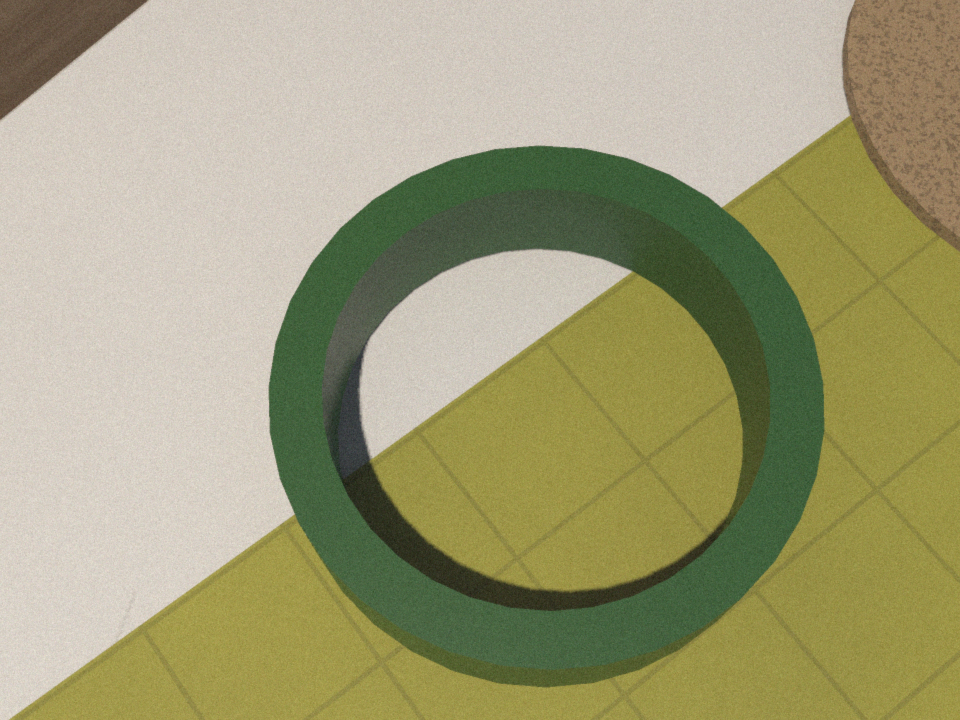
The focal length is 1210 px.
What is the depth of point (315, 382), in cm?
20.7
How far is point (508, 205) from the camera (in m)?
0.225
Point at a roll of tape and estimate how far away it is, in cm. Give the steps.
Position in the image: (616, 231)
Edges: (404, 180), (691, 640)
Size in pixels = √((691 - 404)² + (640 - 180)²) = 542 px
Real size ≈ 9.5 cm
Distance from the camera = focal length × real size / size in pixels = 1210 × 9.5 / 542 = 21.2 cm
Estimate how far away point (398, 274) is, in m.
0.228
